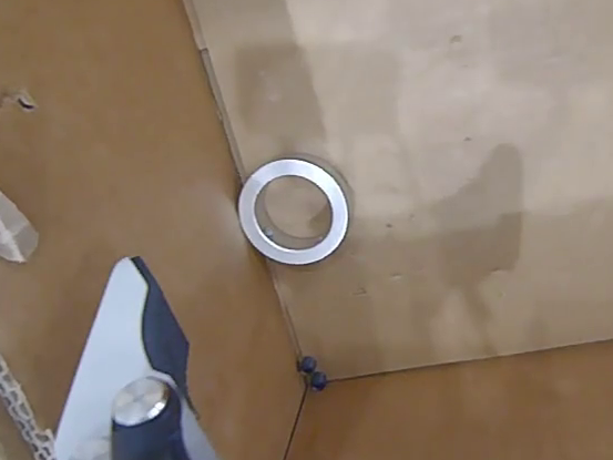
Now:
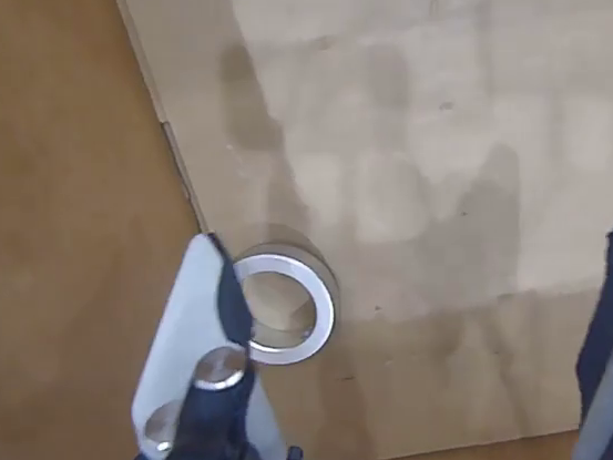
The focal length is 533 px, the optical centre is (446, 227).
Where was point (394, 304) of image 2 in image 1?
[404, 221]
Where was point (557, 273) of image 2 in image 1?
[551, 195]
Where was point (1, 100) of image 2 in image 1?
out of view
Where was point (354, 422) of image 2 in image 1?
[364, 334]
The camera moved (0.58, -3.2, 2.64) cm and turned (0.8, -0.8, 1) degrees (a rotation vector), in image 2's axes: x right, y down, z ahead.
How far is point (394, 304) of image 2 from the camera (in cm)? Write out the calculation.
In image 1: (404, 221)
Lens distortion: small
Corrected for the turn = (404, 221) rotated by (-0.8, 0.8, -1) degrees = (411, 229)
Disparity in y = 229 - 304 = -75 px
Pixels from centre = 229 - 227 = 2 px
Depth = (focal length * move down - pixels from centre * move ahead) / disparity = (533 * (-3.2) - 2 * 2.64) / (-75) = (-1705.6 - 5.28) / (-75) = -1710.88 / (-75) = 22.8 cm
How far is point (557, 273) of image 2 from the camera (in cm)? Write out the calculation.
In image 1: (551, 195)
Lens distortion: small
Corrected for the turn = (551, 195) rotated by (-0.8, 0.8, -1) degrees = (558, 200)
Disparity in y = 200 - 273 = -73 px
Pixels from centre = 200 - 227 = -27 px
Depth = (focal length * move down - pixels from centre * move ahead) / disparity = (533 * (-3.2) - (-27) * 2.64) / (-73) = (-1705.6 - (-71.28)) / (-73) = -1634.32 / (-73) = 22.4 cm
